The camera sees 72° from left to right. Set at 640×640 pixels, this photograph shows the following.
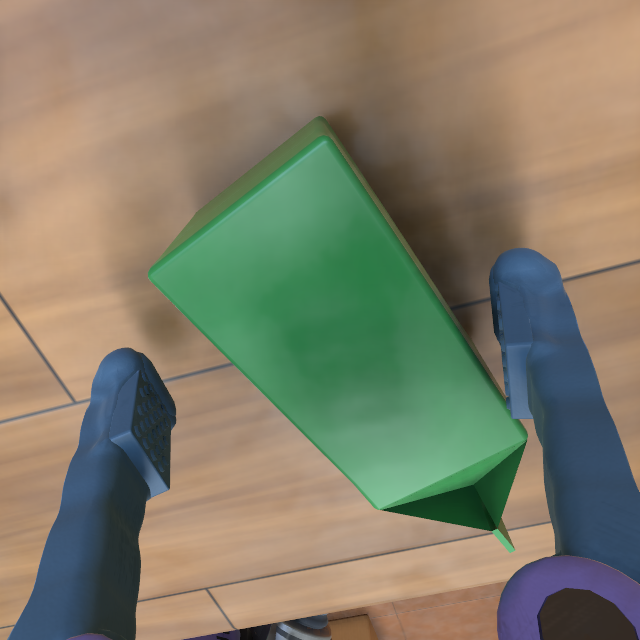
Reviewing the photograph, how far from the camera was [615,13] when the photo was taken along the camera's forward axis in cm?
11.6

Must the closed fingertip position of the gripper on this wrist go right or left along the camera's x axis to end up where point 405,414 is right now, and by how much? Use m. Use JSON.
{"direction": "right", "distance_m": 0.022}

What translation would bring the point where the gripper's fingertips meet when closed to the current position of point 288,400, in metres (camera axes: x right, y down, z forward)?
(-0.008, 0.015, -0.023)

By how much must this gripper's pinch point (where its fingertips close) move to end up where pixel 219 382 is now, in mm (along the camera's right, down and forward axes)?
(-38, 18, 34)

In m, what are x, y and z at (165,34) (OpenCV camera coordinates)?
(-0.040, -0.074, 0.116)

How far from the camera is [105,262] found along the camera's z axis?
0.14m

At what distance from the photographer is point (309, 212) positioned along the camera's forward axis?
0.294 feet

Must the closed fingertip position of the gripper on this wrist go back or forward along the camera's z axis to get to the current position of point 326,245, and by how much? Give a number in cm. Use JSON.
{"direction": "back", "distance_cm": 4.3}

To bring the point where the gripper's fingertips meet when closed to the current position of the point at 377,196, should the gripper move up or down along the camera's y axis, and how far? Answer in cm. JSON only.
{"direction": "up", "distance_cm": 4.4}

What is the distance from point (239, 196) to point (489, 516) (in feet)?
0.43

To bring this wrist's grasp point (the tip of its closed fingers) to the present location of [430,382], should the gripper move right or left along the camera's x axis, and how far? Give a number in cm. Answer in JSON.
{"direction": "right", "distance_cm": 2.8}

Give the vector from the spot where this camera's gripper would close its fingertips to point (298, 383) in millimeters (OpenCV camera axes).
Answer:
(-5, 10, -26)

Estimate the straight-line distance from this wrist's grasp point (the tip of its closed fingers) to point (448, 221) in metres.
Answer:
0.06

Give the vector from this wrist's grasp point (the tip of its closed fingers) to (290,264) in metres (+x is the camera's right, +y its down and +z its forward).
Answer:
(-0.006, -0.018, -0.041)

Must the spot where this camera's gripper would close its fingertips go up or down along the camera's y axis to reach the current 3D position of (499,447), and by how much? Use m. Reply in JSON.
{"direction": "down", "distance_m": 0.029}

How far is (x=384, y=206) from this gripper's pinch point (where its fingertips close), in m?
0.05

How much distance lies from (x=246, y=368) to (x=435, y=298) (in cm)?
4.8

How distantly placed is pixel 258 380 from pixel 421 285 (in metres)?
0.04

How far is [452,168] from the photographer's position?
0.438 ft

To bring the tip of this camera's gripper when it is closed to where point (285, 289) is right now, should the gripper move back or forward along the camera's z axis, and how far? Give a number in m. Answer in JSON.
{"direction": "back", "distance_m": 0.038}
